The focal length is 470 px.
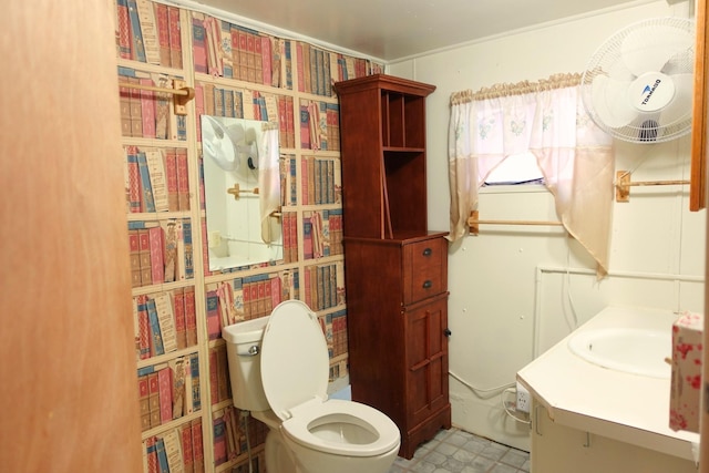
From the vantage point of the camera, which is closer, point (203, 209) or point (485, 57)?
point (203, 209)

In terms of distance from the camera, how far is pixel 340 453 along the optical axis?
5.80 feet

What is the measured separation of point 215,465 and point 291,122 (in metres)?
1.68

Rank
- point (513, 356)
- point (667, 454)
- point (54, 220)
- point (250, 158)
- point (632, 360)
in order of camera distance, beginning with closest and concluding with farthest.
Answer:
point (54, 220), point (667, 454), point (632, 360), point (250, 158), point (513, 356)

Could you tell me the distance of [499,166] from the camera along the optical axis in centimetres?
257

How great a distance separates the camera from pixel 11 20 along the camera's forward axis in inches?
19.0

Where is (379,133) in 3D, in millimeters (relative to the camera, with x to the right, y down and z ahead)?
(132, -545, 2461)

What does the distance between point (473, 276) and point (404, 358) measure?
2.10 feet

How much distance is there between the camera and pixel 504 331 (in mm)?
2619

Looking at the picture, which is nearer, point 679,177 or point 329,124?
point 679,177

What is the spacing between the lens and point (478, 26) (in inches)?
92.6

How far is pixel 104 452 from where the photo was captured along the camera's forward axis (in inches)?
23.3

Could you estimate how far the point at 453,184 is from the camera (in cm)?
271

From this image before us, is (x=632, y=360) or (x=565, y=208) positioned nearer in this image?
(x=632, y=360)

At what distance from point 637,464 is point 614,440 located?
3.4 inches

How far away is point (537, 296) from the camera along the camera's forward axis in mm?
2475

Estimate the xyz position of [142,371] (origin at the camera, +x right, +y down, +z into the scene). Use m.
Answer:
(-0.85, 0.54, 1.86)

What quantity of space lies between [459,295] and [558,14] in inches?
61.4

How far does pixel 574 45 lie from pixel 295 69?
4.54 feet

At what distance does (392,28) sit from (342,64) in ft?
1.38

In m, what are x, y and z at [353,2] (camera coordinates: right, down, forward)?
(0.00, -1.01, 2.01)

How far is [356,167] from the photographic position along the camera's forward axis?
2.60m

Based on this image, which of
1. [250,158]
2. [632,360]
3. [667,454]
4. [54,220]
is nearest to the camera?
[54,220]
